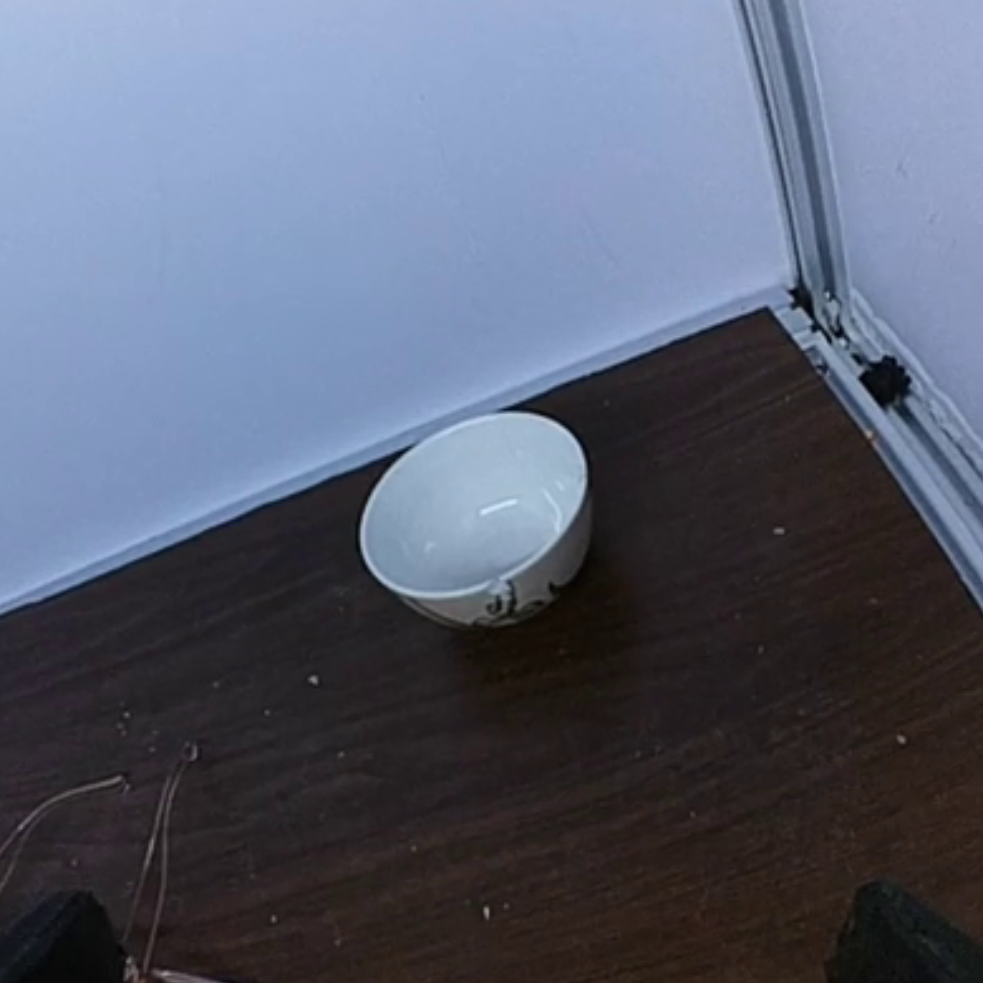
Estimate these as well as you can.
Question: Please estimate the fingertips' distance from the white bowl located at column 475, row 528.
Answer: approx. 36.2 cm

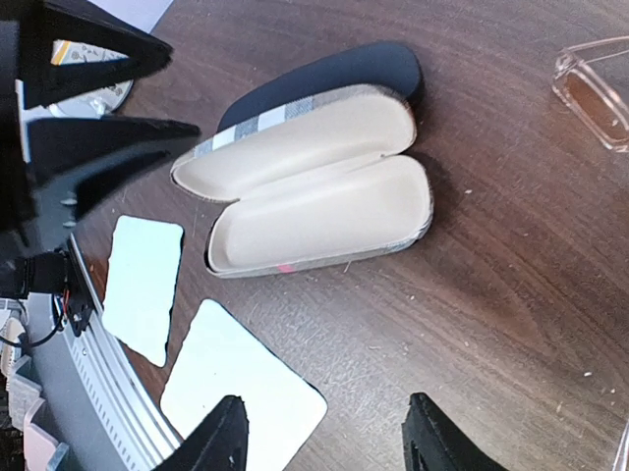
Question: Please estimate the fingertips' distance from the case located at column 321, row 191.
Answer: approx. 15.1 cm

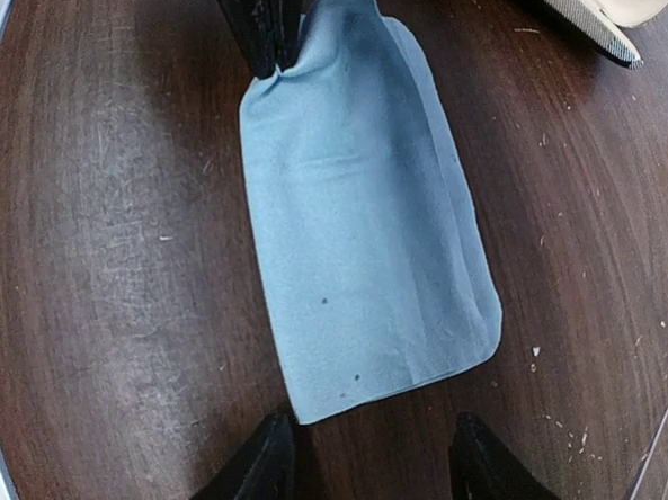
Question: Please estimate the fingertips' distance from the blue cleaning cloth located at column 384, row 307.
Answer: approx. 3.7 cm

